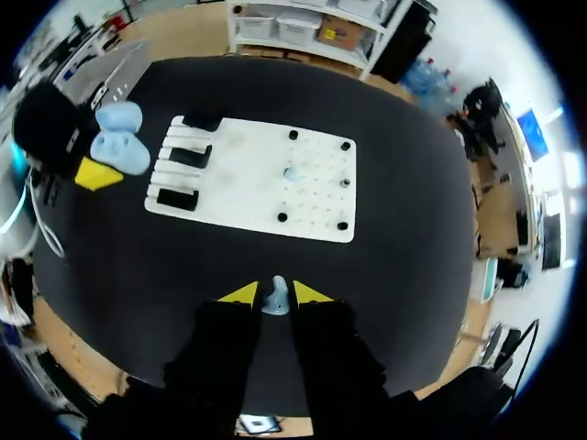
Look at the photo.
Depth to pixel [407, 315], please.
around 24.3 centimetres
Find the depth of pixel [339, 75].
around 31.3 centimetres
Relative to the camera, is pixel [371, 168] nearer than pixel [161, 302]?
no
From where this photo was taken, how far away is pixel [321, 121]?
around 28.4 centimetres
